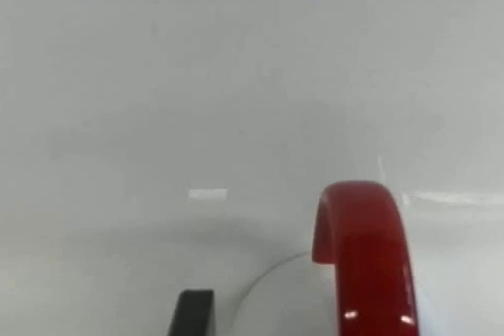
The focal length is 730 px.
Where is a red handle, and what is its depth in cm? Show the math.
Pixel: (362, 243)
Edge pixels: (337, 297), (412, 284)
Span in the image = sqrt((412 - 337)^2 + (297 - 284)^2) = 76 px
Actual span ≈ 1.6 cm
Depth = focal length * actual span / span in the image = 730 * 1.6 / 76 = 15.4 cm
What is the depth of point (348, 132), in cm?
22.8
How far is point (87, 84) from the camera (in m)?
0.220
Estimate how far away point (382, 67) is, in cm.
22.0
